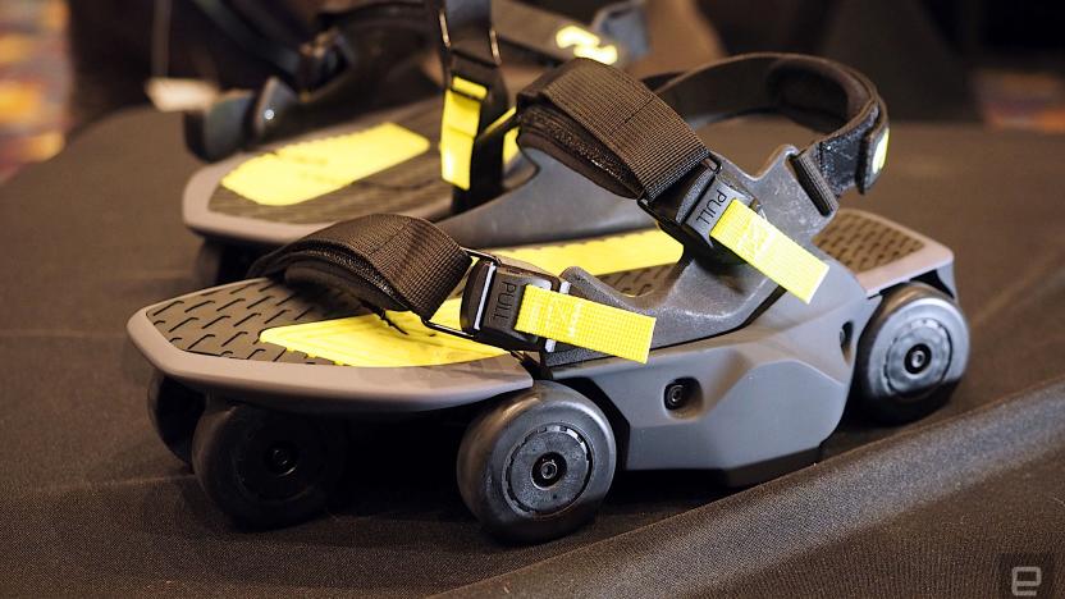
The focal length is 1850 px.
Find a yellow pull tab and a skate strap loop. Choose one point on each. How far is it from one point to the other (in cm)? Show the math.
Yellow pull tab: pixel (585, 324), depth ≈ 67.2 cm
Skate strap loop: pixel (442, 269), depth ≈ 68.3 cm
Difference in the image plane ≈ 5.6 cm
Depth difference = 68.3 - 67.2 = 1.1 cm
Distance = √(difference in the image plane² + depth difference²) = √(5.6² + 1.1²) = 5.7 cm
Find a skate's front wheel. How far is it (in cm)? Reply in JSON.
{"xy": [536, 463], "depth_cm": 67.3}
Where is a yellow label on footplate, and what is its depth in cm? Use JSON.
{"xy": [448, 348], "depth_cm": 69.0}
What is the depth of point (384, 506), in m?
0.71
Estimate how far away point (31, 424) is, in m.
0.78
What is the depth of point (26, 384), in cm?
82.1
